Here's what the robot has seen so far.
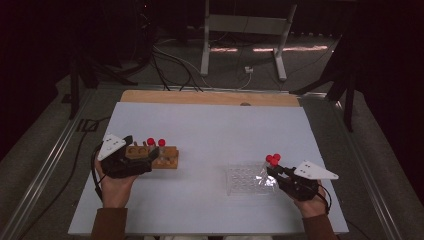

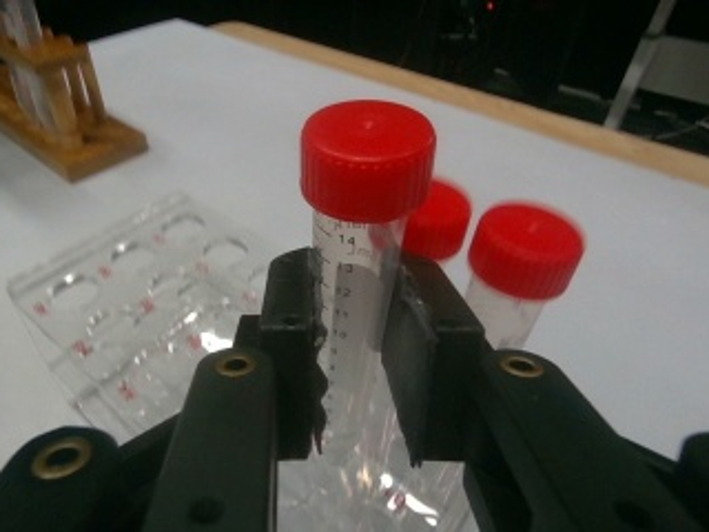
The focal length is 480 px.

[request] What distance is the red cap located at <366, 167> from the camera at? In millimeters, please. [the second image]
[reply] 58
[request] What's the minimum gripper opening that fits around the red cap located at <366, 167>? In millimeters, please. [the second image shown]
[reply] 17
